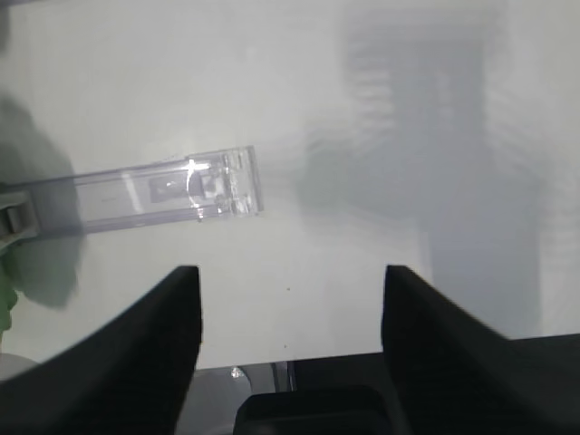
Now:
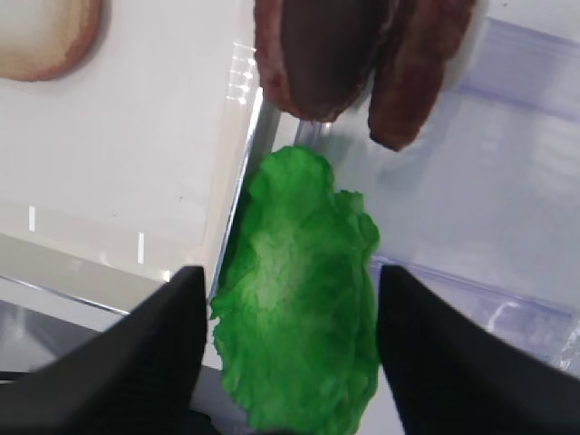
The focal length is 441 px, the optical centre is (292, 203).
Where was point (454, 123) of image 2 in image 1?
[29, 37]
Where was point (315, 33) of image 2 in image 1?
out of view
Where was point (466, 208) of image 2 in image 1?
[84, 106]
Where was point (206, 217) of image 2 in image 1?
out of view
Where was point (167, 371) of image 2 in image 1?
on the gripper
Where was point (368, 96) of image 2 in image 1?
out of view
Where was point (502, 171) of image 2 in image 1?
[91, 60]
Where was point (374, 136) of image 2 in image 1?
out of view
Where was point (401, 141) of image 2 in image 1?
out of view
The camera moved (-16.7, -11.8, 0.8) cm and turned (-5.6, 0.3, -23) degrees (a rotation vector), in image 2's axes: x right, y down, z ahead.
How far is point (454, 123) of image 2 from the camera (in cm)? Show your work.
In image 1: (29, 37)
Lens distortion: small
Corrected for the turn = (29, 37) rotated by (5.6, -0.3, 23) degrees = (111, -111)
Shift in x = 111 - 454 = -343 px
Pixels from centre = 111 - 292 = -181 px
Depth = (focal length * move right - pixels from centre * move ahead) / shift = (441 * (-16.7) - (-181) * 0.8) / (-343) = (-7364.7 - (-144.8)) / (-343) = -7219.9 / (-343) = 21.0 cm
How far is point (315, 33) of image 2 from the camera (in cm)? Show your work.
In image 1: out of view, so can't triangulate
Estimated depth ≈ 14.7 cm
